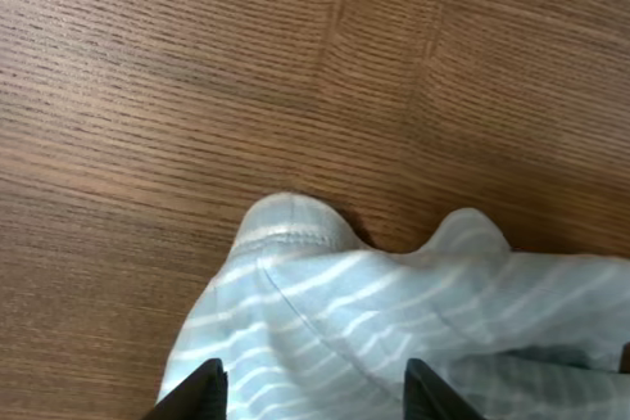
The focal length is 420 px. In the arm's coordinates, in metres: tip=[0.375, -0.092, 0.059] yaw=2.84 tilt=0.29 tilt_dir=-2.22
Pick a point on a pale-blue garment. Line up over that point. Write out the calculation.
Pale-blue garment: at (320, 308)
Spot straight below the gripper: (301, 295)
Gap right in the image ≈ 0.007 m
Gap up in the image ≈ -0.006 m
Image right, in the arm's axes = (cos(yaw), sin(yaw)) = (cos(2.84), sin(2.84)) = (-0.955, 0.297)
Image up, in the arm's axes = (-sin(yaw), cos(yaw)) = (-0.297, -0.955)
Move = gap right × image right + gap up × image up = 0.007 × (-0.955, 0.297) + (-0.006) × (-0.297, -0.955) = (-0.005, 0.008) m
Goal = tip + move = (0.375, -0.092) + (-0.005, 0.008) = (0.370, -0.084) m
Distance to move = √((-0.005)² + 0.008²) = 0.009 m
Lined up already (within 0.02 m)? 0.009 < 0.02, so yes
